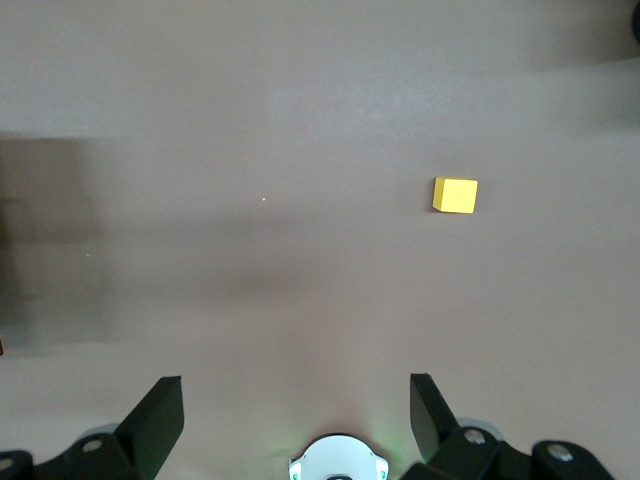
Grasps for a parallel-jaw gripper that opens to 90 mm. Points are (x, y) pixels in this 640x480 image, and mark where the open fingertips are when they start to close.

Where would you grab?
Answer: [[437, 213], [467, 174]]

